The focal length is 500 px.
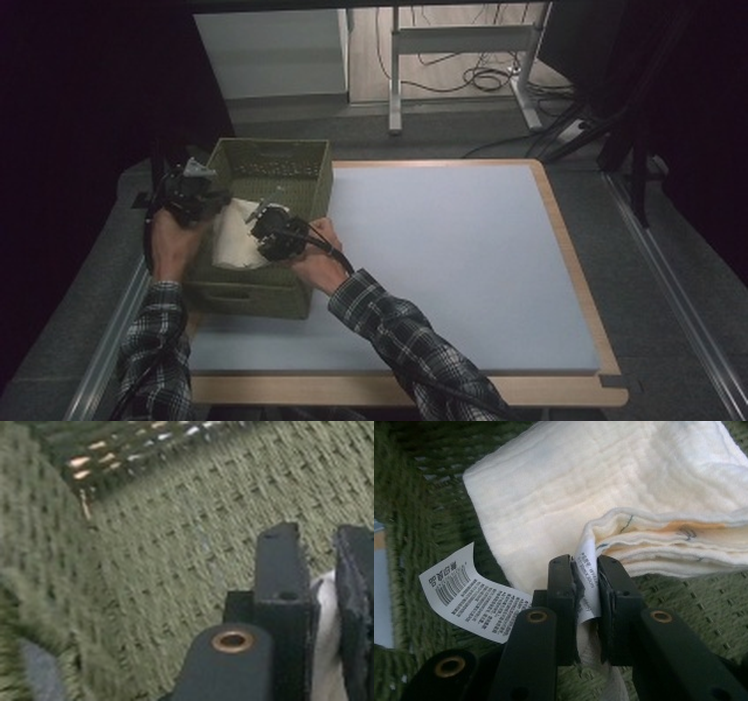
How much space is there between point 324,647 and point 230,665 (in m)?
0.034

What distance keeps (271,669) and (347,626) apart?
29mm

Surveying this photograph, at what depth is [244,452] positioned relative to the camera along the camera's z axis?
0.298 meters

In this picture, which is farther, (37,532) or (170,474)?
(170,474)

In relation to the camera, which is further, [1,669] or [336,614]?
[1,669]

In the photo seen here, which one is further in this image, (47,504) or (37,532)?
(47,504)

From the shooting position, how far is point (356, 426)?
28.0 cm

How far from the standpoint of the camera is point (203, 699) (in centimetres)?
6.5

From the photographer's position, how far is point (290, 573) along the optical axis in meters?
0.092

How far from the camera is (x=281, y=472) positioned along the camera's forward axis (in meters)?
0.281

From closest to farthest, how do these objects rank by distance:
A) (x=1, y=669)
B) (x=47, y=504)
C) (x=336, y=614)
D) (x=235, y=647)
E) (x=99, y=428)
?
(x=235, y=647), (x=336, y=614), (x=1, y=669), (x=47, y=504), (x=99, y=428)

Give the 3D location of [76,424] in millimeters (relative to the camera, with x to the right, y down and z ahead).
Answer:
(-57, -73, 287)

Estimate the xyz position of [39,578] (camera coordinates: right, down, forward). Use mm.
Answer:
(-53, 7, 200)

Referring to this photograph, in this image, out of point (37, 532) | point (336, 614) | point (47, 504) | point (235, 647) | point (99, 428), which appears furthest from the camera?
point (99, 428)

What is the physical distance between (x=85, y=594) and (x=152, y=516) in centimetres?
7.2

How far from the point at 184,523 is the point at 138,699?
10.0cm

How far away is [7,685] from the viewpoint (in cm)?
14.7

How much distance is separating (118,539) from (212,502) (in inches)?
2.27

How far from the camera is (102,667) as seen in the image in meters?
0.221

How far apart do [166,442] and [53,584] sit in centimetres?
13.7

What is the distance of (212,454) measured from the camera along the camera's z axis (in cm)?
30.5

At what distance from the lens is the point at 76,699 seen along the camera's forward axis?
179mm

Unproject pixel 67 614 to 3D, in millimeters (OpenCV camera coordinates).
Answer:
(-46, 22, 210)
